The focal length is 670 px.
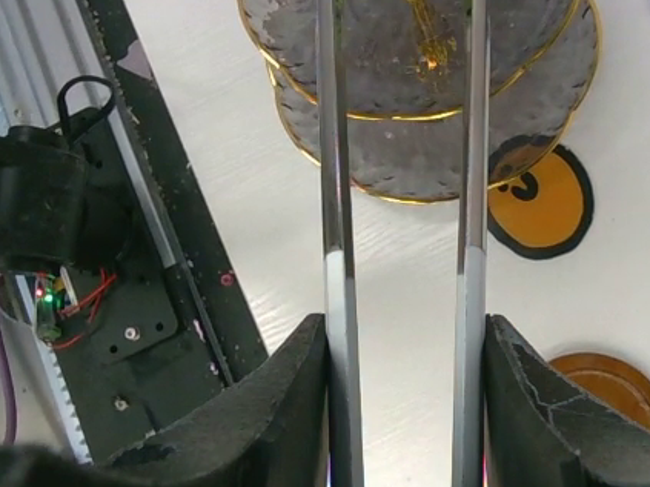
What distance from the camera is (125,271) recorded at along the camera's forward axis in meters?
0.527

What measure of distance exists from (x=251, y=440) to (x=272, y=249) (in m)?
0.434

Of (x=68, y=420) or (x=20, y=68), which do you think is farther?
(x=20, y=68)

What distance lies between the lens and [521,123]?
1.438ft

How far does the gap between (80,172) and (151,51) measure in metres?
0.170

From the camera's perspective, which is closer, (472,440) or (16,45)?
(472,440)

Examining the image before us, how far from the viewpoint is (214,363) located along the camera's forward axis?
51.0 cm

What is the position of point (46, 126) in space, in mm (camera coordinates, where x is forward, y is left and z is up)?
(573, 222, 94)

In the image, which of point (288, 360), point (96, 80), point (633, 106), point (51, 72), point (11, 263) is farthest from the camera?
point (51, 72)

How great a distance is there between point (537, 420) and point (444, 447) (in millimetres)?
395

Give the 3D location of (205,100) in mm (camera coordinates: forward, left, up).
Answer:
(546, 92, 113)

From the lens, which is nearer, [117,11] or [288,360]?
[288,360]

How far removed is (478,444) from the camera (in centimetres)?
12.4

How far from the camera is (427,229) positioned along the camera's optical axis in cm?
48.2

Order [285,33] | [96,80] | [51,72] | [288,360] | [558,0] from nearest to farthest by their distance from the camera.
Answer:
1. [288,360]
2. [558,0]
3. [285,33]
4. [96,80]
5. [51,72]

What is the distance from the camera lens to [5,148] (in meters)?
0.406

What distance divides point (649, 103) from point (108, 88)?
16.36 inches

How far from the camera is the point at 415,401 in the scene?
46.6 cm

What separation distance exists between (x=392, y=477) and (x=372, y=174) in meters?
0.212

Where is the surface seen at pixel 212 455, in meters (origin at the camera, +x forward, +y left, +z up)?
(0.074, 0.012, -0.023)

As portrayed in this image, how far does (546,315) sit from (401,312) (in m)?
0.103

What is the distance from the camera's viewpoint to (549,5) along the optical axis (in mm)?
317

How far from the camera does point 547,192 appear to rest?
1.514 ft
